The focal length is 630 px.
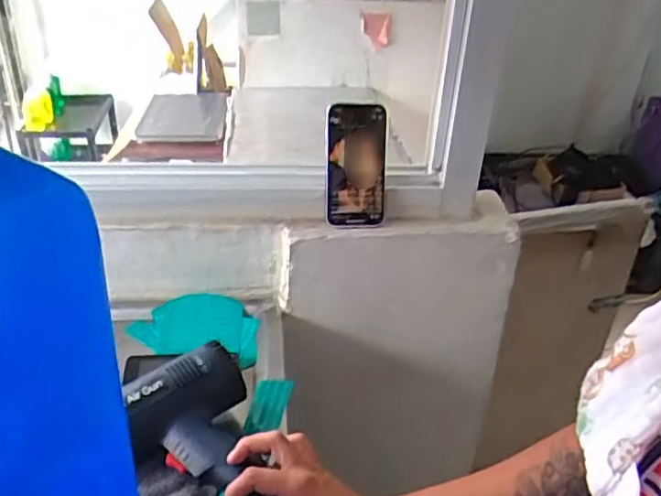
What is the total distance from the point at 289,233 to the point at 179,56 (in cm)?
144.2

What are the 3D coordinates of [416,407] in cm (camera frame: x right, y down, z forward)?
(12.1, 22.5, 89.3)

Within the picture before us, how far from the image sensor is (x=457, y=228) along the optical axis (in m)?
0.765

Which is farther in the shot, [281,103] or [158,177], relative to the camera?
[281,103]

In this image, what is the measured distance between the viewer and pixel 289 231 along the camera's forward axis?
2.475 ft

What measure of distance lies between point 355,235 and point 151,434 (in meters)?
0.320

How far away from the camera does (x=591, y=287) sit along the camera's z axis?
109.5 centimetres

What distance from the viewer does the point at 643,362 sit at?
10.59 inches

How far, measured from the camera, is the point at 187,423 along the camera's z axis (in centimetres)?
57.9

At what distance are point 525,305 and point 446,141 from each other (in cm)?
43.9

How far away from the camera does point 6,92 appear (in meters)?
2.503

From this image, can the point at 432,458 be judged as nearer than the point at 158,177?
No

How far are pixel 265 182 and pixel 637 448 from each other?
56.4cm

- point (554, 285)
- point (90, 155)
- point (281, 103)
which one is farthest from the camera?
point (90, 155)

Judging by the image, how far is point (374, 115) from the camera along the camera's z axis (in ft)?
2.376

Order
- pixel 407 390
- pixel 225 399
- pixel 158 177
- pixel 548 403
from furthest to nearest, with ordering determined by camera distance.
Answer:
pixel 548 403 → pixel 407 390 → pixel 158 177 → pixel 225 399

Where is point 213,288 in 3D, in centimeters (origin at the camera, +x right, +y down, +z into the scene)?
(-14.9, 5.2, 80.7)

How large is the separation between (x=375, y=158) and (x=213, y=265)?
239 millimetres

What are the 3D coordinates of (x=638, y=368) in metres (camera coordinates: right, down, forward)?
(0.131, 0.051, 0.270)

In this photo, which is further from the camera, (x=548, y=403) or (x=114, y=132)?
(x=114, y=132)

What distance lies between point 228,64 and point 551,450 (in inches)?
76.68

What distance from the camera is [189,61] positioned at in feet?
6.552

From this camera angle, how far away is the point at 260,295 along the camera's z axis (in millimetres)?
812
